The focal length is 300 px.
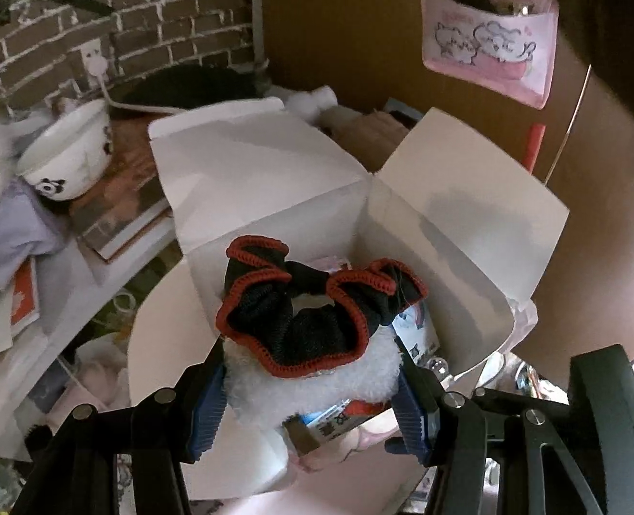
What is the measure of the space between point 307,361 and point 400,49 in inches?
18.26

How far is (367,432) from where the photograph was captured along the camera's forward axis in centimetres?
12.2

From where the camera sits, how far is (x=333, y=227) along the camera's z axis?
229 millimetres

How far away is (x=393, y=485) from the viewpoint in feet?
0.650

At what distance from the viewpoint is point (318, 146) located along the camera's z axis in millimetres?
234

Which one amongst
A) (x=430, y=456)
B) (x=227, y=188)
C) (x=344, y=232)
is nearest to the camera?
(x=430, y=456)

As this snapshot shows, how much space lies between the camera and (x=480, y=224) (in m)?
0.167

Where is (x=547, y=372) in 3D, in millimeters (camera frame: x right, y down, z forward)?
(564, 274, 518)

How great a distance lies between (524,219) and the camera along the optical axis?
0.151m

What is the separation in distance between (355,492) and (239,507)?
101mm

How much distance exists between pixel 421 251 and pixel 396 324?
0.057m

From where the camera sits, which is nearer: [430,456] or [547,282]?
[430,456]

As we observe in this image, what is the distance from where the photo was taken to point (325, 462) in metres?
0.114

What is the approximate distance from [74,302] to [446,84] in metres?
0.528

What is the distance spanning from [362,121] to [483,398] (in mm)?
340

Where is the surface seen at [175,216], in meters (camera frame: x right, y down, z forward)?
(-0.095, -0.028, 0.183)

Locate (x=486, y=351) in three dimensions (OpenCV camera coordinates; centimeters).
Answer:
(11.4, 6.2, 16.8)

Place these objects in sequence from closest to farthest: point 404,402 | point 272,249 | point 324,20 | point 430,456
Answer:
point 430,456 → point 404,402 → point 272,249 → point 324,20

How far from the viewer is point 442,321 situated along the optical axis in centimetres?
22.0

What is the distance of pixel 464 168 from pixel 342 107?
0.373 metres

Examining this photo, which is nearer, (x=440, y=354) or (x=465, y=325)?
(x=465, y=325)

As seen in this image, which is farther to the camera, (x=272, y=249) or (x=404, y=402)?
(x=272, y=249)

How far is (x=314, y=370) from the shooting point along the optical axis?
0.085m
